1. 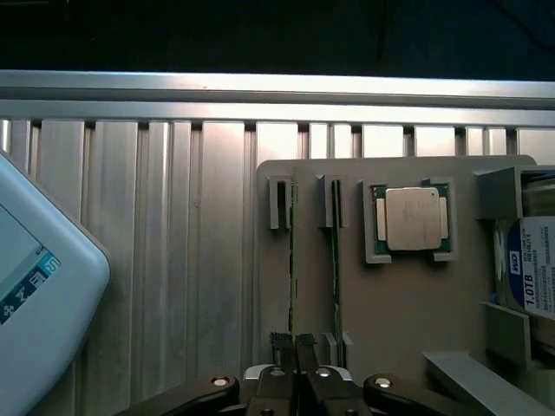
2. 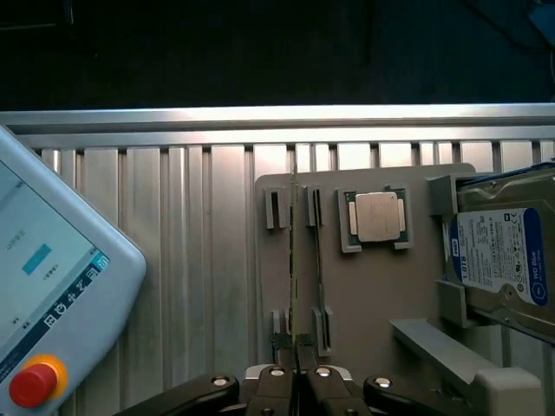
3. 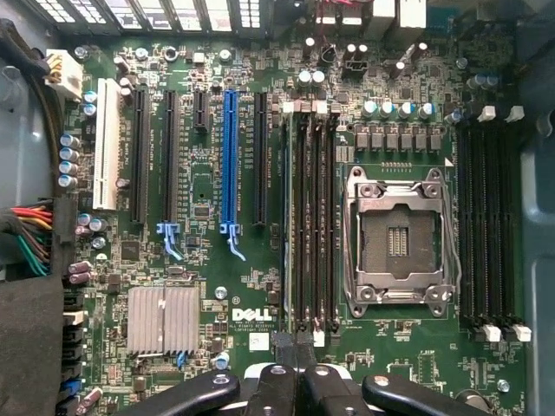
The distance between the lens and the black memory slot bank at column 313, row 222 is 23.4 cm.
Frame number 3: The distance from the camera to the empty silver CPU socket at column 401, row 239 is 23.7 cm.
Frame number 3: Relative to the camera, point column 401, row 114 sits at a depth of 23.9 cm.
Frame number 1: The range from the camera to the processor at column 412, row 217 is 23.0 cm.
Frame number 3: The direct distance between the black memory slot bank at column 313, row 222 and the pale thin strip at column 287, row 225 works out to 1.9 cm.
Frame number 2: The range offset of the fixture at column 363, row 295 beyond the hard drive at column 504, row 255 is 8.1 cm.
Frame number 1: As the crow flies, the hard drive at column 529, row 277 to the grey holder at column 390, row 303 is 8.5 cm.
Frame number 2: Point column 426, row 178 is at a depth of 31.7 cm.
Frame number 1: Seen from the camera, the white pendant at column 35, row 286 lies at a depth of 21.0 cm.
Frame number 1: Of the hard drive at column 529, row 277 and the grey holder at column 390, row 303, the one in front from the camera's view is the hard drive.
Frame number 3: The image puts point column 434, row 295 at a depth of 23.1 cm.
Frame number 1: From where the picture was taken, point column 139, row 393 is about 24.4 cm away.
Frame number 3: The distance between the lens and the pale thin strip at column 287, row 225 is 22.9 cm.
